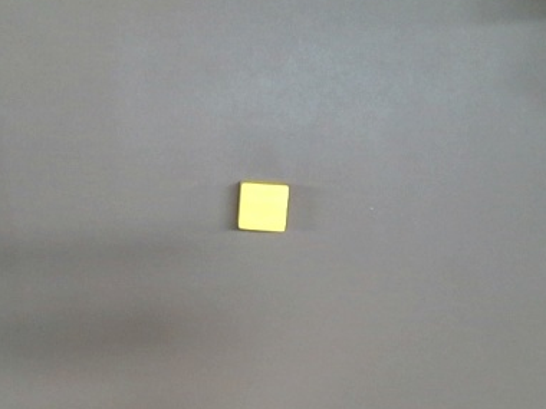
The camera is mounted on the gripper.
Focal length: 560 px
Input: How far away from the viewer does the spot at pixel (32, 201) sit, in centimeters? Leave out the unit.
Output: 61.6
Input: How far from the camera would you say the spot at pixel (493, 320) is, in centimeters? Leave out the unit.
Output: 67.6
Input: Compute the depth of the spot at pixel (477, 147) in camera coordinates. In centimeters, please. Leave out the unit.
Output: 65.3
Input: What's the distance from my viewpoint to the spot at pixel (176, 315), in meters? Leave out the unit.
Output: 0.644
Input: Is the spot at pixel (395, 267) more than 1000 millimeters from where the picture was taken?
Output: No.
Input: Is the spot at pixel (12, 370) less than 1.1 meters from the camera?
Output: Yes.
